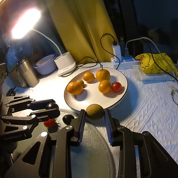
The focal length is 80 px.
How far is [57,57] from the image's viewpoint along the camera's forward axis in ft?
1.341

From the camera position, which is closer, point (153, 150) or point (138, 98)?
point (153, 150)

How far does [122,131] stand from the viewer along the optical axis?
0.067 meters

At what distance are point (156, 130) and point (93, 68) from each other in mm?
264

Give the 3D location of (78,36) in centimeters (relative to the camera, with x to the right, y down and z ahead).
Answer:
(-5.0, -22.6, 31.0)

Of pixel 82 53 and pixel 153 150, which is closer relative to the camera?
pixel 153 150

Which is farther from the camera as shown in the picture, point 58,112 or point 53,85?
point 53,85

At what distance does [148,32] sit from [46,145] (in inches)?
20.48

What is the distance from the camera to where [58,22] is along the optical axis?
27.2cm

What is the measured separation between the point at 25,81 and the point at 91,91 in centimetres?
38.0

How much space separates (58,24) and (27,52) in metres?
0.312

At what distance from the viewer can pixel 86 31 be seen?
296 mm

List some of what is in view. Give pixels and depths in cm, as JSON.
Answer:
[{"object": "yellow bag", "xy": [158, 59], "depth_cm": 17.6}, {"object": "power strip", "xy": [124, 61], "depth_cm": 28.6}, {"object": "white plate", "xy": [125, 87], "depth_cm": 19.4}, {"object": "small red tomato", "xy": [116, 87], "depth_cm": 20.2}, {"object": "brownish-green round fruit", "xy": [94, 114], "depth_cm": 11.3}, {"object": "grey-green plate", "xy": [90, 138], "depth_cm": 14.8}]

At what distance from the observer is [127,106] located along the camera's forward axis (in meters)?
0.181

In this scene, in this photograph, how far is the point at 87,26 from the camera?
0.278 metres

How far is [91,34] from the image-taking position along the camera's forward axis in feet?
0.975

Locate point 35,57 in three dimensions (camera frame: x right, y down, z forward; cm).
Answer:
(-34.9, -19.9, 43.6)

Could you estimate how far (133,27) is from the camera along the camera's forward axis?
0.829 ft
